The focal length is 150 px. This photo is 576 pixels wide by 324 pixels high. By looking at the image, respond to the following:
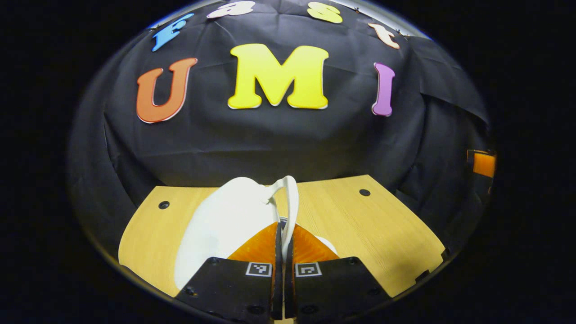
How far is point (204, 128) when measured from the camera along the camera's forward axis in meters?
0.442

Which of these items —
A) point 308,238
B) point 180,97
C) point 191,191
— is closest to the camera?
point 308,238

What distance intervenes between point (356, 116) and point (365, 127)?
0.072m

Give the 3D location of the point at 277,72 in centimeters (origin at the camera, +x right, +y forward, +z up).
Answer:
(-4.5, 39.4, 34.9)

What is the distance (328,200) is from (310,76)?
50.8 centimetres

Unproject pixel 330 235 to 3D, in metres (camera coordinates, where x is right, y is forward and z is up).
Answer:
(0.110, 0.354, -0.224)

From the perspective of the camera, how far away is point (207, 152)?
484 millimetres

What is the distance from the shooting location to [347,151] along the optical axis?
1.940 ft

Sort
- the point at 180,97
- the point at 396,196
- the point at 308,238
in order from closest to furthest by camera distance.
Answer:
the point at 308,238 → the point at 180,97 → the point at 396,196

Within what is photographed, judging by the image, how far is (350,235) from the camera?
348 mm

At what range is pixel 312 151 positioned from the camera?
56.2 centimetres

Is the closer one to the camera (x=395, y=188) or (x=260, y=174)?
(x=260, y=174)

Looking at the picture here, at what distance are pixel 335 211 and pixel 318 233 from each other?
0.403 ft

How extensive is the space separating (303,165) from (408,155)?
64.2 cm

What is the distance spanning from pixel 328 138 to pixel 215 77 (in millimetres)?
496

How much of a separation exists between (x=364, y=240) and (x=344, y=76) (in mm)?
631

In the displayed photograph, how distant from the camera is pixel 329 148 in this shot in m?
0.568

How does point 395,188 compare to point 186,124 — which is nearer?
point 186,124

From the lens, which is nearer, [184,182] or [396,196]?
[184,182]

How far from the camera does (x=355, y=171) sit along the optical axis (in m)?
0.659

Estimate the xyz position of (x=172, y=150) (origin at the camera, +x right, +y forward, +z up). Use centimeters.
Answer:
(-48.2, 44.5, 6.8)

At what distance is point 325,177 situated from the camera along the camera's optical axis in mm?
641

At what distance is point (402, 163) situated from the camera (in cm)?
65.9
